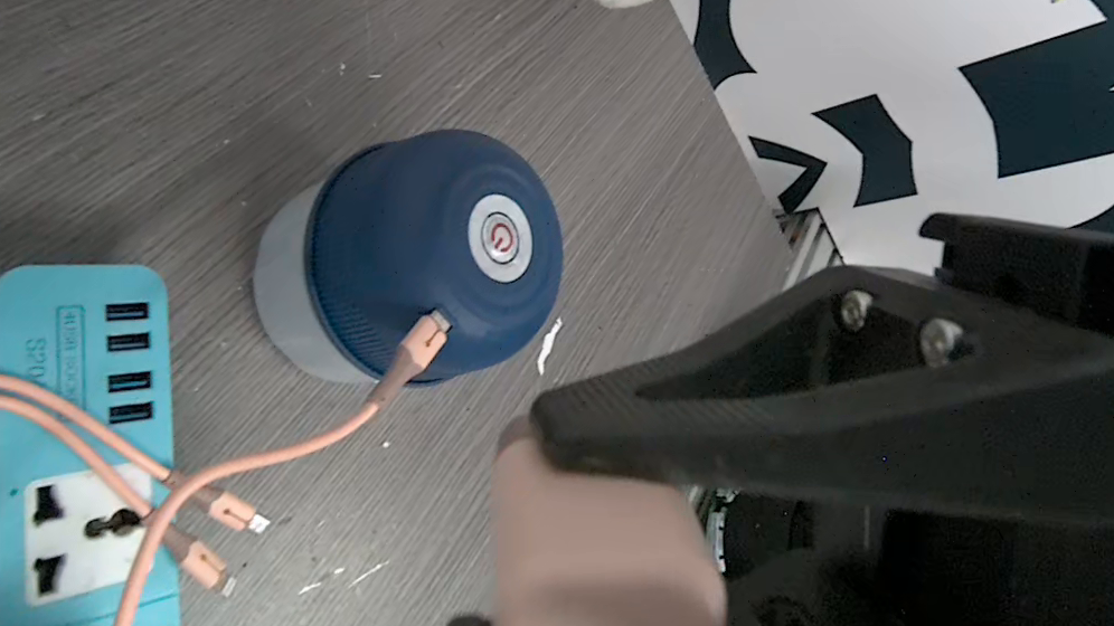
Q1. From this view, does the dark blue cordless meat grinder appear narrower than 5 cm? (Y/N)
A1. N

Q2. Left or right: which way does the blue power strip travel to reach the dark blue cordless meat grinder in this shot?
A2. right

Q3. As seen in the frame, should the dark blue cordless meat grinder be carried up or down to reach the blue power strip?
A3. down

